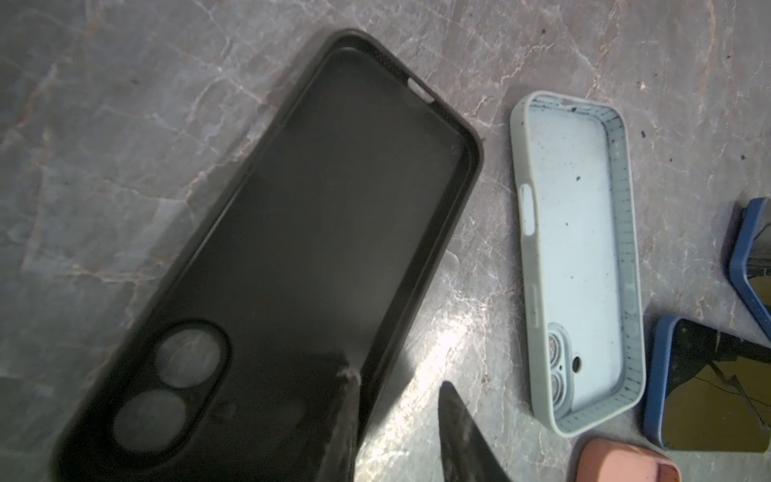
Guess how far the black case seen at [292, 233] is from the lens. (in centimeters) No need to be exact. 9 cm
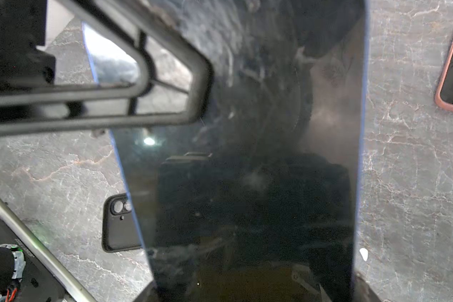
Guess how far the blue phone seen at [247, 173] is from the lens. (in centimeters) No need to be exact. 7 cm
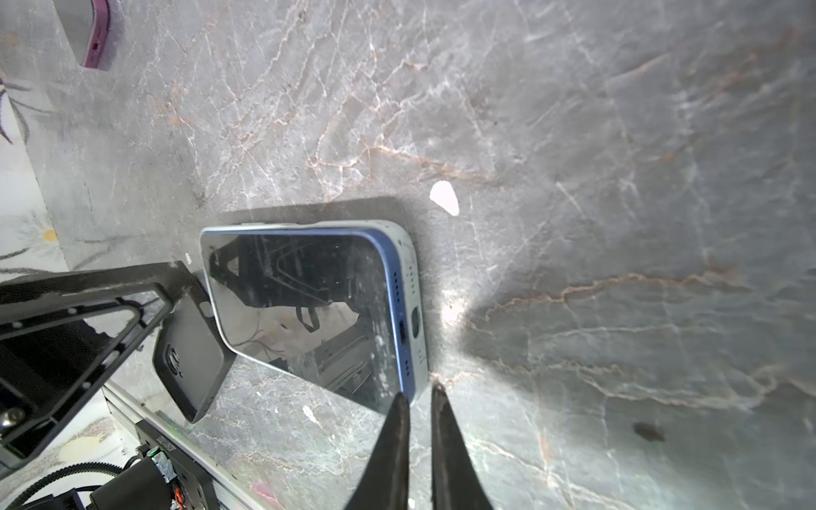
Guess how far the pale phone case seen at [419, 349] is from the lens. (in centimeters) No need to be exact. 12 cm
